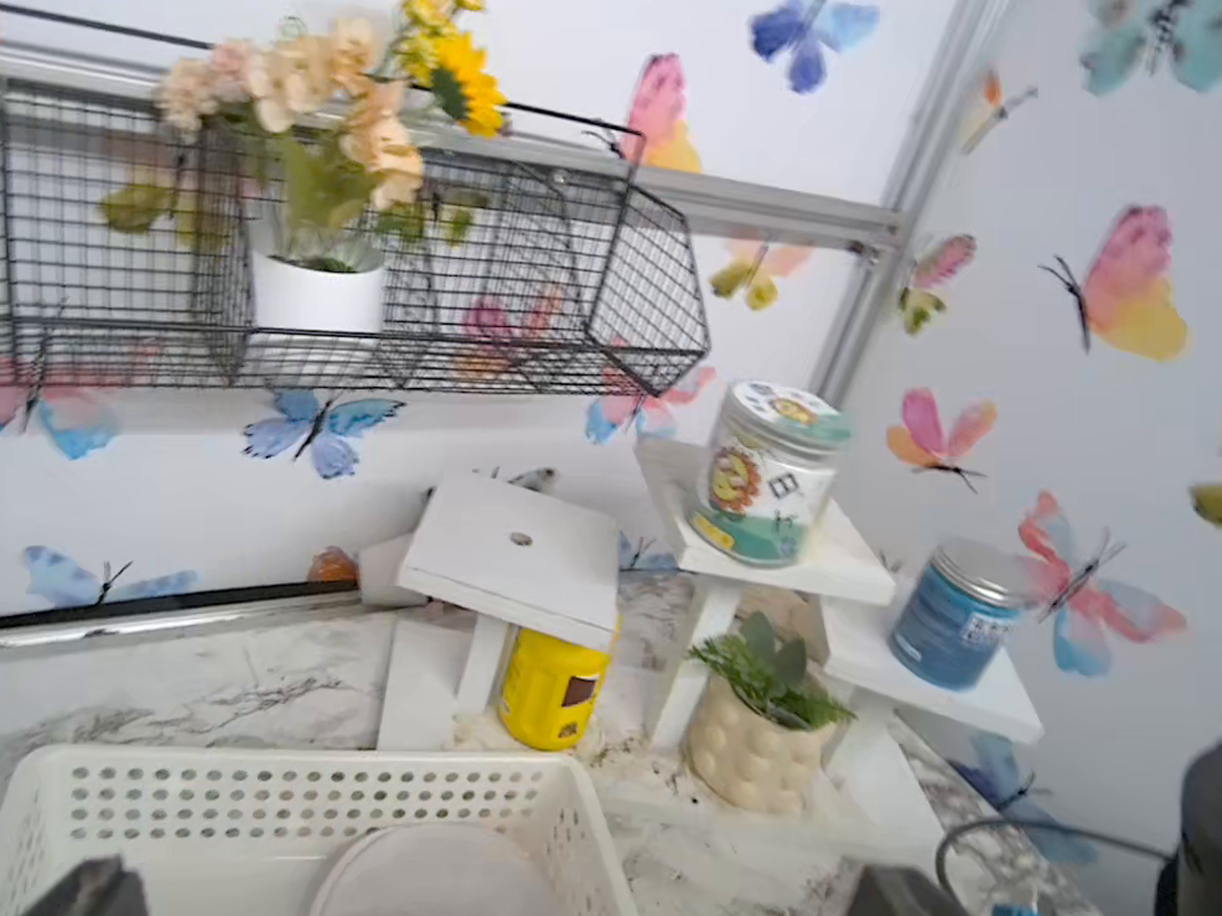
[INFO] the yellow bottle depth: 60.2 cm
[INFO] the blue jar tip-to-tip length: 9.6 cm
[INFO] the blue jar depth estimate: 56.5 cm
